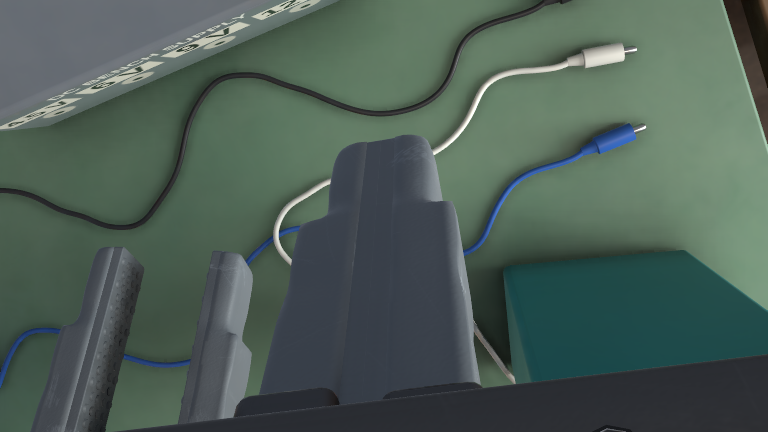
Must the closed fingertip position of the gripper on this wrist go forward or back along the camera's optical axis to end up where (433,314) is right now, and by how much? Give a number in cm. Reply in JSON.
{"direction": "back", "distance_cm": 5.7}

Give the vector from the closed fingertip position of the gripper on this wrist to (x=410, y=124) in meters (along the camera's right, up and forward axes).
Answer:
(0.017, 0.057, 0.344)

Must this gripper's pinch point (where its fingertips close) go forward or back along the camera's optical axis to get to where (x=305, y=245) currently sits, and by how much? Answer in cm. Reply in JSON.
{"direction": "back", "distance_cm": 3.6}

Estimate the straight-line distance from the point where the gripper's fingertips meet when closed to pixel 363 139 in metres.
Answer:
0.353

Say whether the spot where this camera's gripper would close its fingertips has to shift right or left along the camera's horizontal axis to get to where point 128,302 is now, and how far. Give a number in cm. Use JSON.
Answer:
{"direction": "left", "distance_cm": 9.2}

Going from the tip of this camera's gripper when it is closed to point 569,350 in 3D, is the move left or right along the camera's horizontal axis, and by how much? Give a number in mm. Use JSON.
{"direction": "right", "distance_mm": 89}

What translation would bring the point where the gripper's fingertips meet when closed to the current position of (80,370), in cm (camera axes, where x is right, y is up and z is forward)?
(-9.8, -5.7, 7.1)

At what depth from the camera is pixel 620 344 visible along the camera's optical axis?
0.340m

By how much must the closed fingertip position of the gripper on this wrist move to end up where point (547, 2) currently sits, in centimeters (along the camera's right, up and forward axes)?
(10.7, 13.4, 31.1)

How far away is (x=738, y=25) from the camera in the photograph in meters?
1.204

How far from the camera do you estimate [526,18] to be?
47.5 centimetres

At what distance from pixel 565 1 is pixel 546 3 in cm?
1.2

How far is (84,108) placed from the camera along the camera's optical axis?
505 mm

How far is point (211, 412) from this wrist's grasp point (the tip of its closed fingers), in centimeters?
10.7

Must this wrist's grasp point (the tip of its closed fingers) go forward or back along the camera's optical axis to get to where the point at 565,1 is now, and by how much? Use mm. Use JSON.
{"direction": "forward", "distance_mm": 310}

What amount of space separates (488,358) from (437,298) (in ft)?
1.451

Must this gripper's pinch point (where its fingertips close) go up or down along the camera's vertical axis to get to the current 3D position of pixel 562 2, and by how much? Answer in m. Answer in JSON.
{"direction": "up", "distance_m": 0.133}

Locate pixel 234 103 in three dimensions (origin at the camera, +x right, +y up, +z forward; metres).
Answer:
(-0.108, 0.082, 0.507)

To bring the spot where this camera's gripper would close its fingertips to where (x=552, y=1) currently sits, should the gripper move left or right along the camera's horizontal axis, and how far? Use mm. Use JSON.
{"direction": "right", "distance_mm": 110}
